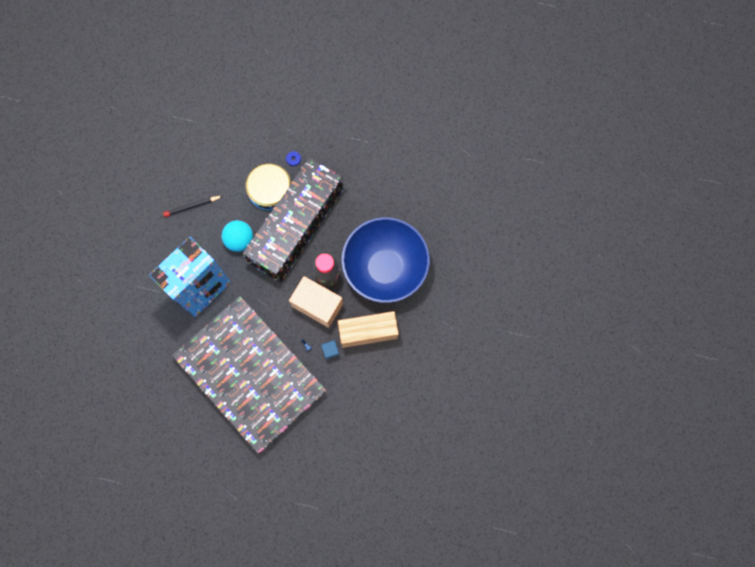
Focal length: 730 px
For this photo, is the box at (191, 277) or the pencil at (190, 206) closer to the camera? The box
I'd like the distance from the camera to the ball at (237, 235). About 134cm
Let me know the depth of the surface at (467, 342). About 135cm
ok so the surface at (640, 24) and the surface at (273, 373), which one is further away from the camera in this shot The surface at (640, 24)
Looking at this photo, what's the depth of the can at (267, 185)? About 138cm
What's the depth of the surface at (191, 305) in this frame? About 129cm
